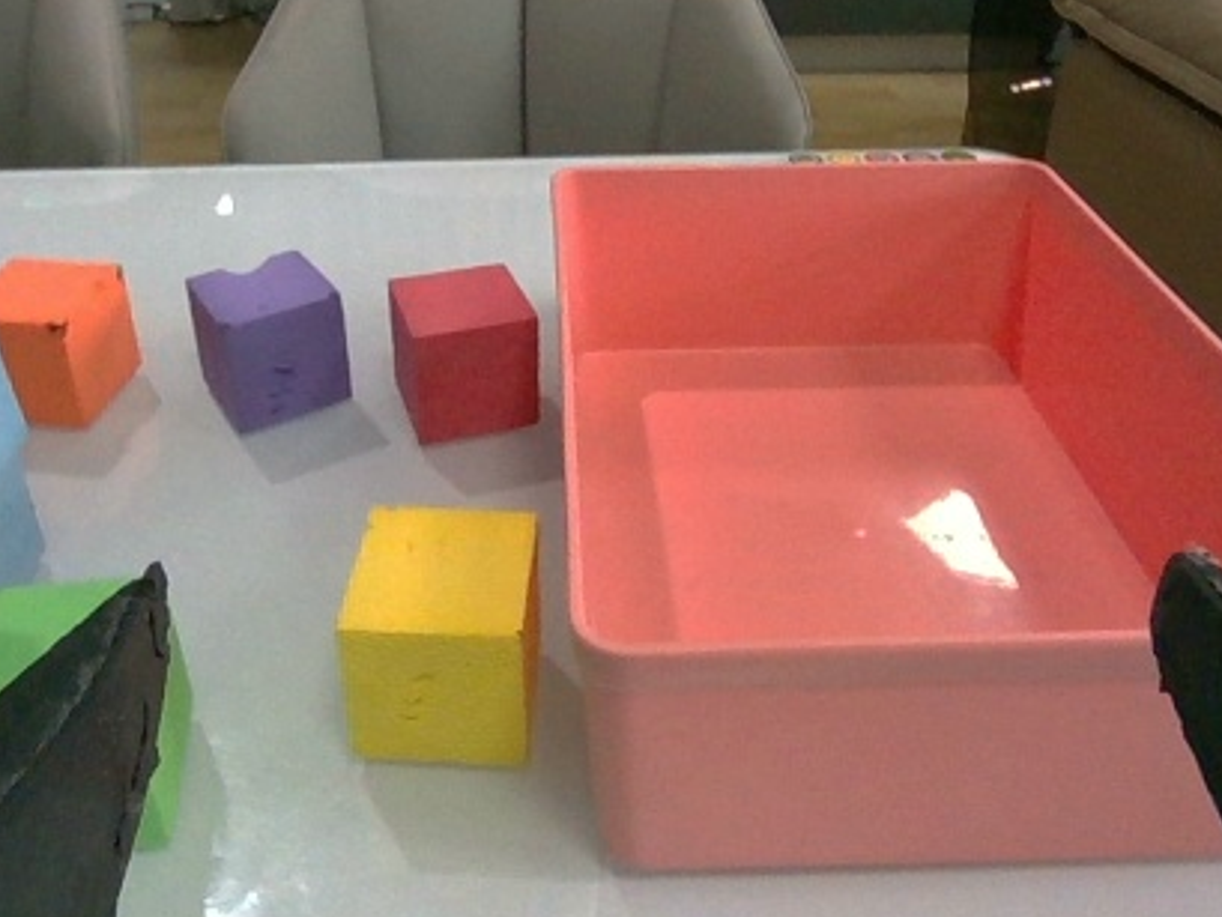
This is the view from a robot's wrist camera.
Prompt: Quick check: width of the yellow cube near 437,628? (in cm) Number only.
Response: 6.3

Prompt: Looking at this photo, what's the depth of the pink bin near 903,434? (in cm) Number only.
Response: 56.5

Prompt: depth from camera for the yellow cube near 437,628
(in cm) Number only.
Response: 37.8

